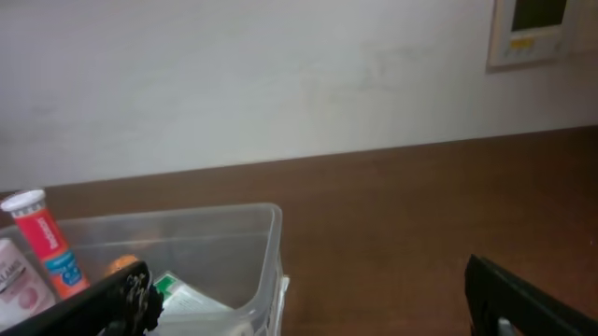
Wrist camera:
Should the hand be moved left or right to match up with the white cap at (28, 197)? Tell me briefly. Looks like left.
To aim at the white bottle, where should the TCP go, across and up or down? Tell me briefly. Just 280 mm left and 178 mm down.
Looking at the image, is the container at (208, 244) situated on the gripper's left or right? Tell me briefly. Left!
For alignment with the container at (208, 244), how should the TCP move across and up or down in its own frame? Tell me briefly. Move 97 mm left and 143 mm down.
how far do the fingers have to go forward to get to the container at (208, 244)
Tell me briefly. 194 mm from the fingertips.
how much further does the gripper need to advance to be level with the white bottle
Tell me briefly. 154 mm forward.
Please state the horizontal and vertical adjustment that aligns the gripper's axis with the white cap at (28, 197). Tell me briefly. Shift 267 mm left and 80 mm down.
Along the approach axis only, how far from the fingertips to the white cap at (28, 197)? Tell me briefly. Approx. 185 mm.
